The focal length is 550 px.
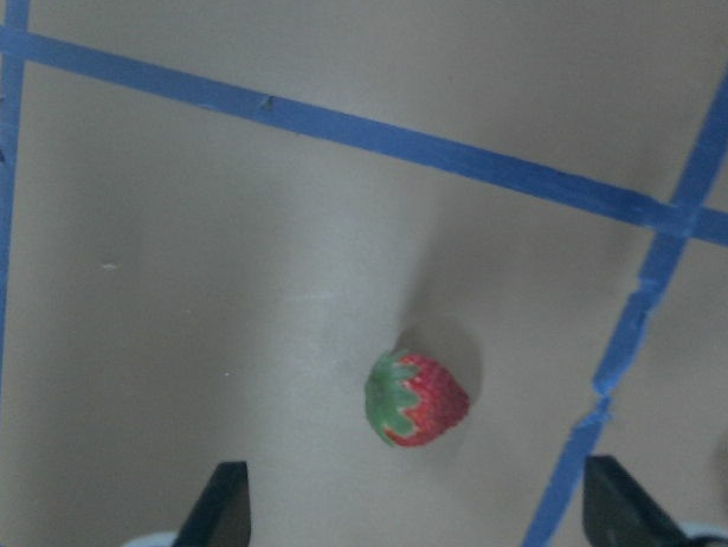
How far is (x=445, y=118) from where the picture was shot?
0.18m

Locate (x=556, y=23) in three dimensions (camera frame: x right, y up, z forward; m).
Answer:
(0.057, 0.075, 0.163)

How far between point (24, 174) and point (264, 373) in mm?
121

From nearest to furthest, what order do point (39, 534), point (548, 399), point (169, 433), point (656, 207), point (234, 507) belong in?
1. point (234, 507)
2. point (656, 207)
3. point (548, 399)
4. point (169, 433)
5. point (39, 534)

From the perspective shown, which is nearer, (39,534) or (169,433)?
(169,433)

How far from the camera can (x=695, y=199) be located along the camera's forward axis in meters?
0.17

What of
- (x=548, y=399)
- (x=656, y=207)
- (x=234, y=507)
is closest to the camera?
(x=234, y=507)

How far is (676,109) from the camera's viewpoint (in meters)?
0.16

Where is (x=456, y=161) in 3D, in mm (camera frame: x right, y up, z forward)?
(30, 36, 178)

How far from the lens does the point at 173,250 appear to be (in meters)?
0.21

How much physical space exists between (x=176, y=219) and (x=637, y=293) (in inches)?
6.37

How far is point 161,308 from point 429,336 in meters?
0.10

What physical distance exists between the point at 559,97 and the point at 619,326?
76 millimetres

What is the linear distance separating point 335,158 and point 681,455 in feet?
0.51

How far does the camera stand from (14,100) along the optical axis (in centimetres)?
20.7

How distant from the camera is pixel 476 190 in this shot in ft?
0.59

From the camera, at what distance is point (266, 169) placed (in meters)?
0.19

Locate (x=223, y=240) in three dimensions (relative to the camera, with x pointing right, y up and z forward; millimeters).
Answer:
(-52, 12, 202)

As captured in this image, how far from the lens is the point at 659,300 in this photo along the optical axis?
17.5 cm

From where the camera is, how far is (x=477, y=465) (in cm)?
20.2

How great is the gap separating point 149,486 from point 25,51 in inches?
7.03

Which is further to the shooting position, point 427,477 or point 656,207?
point 427,477
